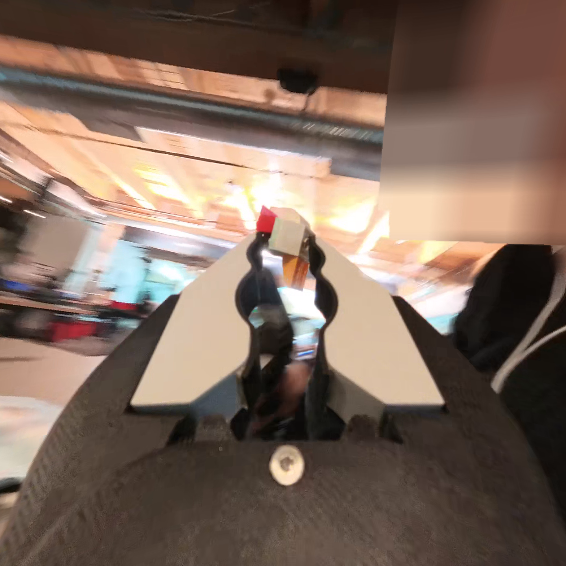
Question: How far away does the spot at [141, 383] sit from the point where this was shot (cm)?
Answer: 7.0

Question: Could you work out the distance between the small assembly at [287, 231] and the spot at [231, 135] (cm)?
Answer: 293.6

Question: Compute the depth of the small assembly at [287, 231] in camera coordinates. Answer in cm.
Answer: 14.1

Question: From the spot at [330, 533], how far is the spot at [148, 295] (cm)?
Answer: 513.6

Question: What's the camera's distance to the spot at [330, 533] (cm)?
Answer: 4.5

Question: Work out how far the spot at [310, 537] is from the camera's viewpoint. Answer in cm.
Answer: 4.4

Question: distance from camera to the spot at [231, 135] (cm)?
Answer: 269.0

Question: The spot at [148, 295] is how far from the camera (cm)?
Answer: 470.9

